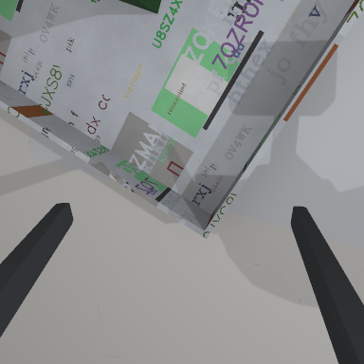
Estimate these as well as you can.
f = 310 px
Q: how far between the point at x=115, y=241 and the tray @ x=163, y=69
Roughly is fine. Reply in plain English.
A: The direct distance between the point at x=115, y=241 and the tray @ x=163, y=69 works out to 0.15 m.
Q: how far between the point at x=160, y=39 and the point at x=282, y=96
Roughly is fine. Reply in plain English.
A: The direct distance between the point at x=160, y=39 and the point at x=282, y=96 works out to 0.09 m.
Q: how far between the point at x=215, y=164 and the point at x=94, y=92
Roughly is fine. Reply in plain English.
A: The direct distance between the point at x=215, y=164 and the point at x=94, y=92 works out to 0.10 m.
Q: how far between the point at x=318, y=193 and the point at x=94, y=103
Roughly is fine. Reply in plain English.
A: The direct distance between the point at x=318, y=193 and the point at x=94, y=103 works out to 0.18 m.
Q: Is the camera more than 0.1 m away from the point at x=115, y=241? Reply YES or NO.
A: YES
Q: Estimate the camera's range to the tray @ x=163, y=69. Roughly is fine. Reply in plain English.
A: The image puts the tray @ x=163, y=69 at a depth of 0.22 m.
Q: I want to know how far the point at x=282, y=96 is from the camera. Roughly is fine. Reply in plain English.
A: The scene depth at the point at x=282, y=96 is 0.20 m.
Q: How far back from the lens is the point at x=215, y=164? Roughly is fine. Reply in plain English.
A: From the viewpoint of this photo, the point at x=215, y=164 is 0.23 m away.
